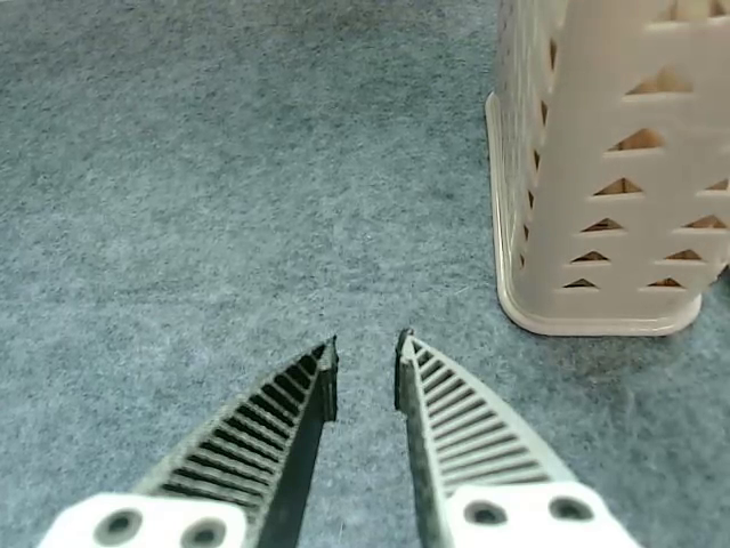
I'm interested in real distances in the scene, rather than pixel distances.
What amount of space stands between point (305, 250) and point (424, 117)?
98mm

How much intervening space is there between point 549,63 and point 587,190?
3.5cm

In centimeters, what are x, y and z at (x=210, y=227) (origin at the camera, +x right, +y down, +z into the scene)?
(-7.4, -2.2, 24.9)

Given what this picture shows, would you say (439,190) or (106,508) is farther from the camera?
(439,190)

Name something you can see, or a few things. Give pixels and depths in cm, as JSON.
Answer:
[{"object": "basket", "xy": [599, 171], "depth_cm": 12.7}]

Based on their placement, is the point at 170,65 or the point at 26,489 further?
the point at 170,65

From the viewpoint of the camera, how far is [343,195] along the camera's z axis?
24.7cm

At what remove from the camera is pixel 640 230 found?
14.5cm

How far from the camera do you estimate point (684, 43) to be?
9.7 cm

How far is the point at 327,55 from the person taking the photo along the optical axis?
1.018ft

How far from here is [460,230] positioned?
22.6cm

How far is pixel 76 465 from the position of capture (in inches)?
7.65

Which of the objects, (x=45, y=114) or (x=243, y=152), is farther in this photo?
(x=45, y=114)

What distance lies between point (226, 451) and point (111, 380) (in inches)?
5.70

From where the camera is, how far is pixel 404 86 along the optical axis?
0.28m

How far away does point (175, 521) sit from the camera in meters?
0.07

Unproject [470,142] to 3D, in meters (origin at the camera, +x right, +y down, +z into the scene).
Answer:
(0.052, -0.065, 0.254)

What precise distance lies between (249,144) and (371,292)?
0.12 meters
